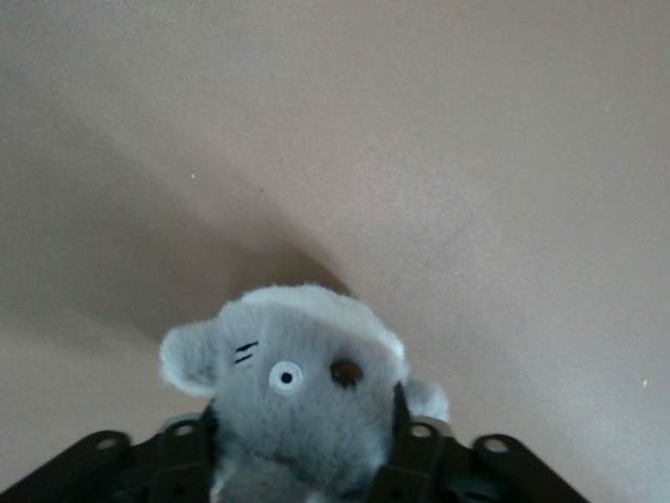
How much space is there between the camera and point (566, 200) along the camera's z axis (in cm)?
18.4

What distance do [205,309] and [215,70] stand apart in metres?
0.092

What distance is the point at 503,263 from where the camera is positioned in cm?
18.8

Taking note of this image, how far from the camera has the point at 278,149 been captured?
0.503 feet

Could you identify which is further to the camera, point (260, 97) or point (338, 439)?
point (260, 97)

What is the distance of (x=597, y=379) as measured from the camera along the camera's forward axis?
8.85 inches

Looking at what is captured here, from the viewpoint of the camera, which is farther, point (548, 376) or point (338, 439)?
point (548, 376)

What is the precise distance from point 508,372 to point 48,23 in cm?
24.0

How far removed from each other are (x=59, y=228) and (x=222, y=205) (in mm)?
59

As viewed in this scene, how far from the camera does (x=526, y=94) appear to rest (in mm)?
164

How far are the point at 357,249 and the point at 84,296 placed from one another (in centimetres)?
11.0

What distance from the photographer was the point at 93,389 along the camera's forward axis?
0.170 m

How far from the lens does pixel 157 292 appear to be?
0.162 metres

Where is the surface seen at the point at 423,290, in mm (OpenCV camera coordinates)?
(39, 16, 185)

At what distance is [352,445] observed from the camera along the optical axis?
117mm

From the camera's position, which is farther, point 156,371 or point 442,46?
point 156,371

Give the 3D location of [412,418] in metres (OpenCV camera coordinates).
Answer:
(0.023, 0.050, 0.124)
